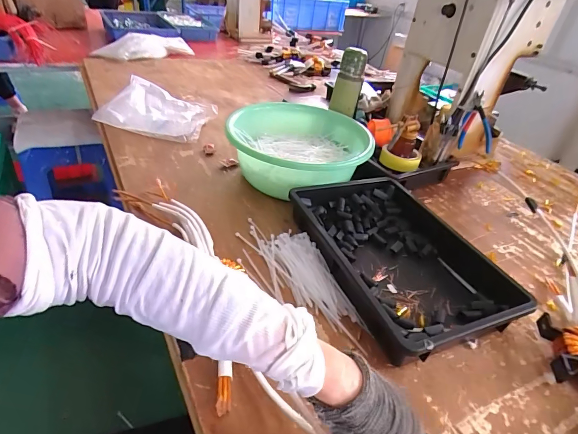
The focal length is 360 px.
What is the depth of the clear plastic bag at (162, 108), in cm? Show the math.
Endpoints: (92, 118), (217, 109)
Actual span ≈ 32.4 cm
Span in pixels = √((217 − 92)² + (118 − 109)²) = 125 px
Depth = focal length × actual span ÷ span in pixels = 360 × 32.4 ÷ 125 = 93.3 cm
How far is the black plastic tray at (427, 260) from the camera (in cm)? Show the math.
Endpoints: (307, 187), (424, 360)
Actual span ≈ 36.2 cm
Span in pixels = √((424 − 307)² + (360 − 187)²) = 209 px
Depth = focal length × actual span ÷ span in pixels = 360 × 36.2 ÷ 209 = 62.4 cm
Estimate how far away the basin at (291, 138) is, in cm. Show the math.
Endpoints: (228, 141), (374, 141)
Actual span ≈ 32.5 cm
Span in pixels = 374 − 228 = 146 px
Depth = focal length × actual span ÷ span in pixels = 360 × 32.5 ÷ 146 = 80.1 cm
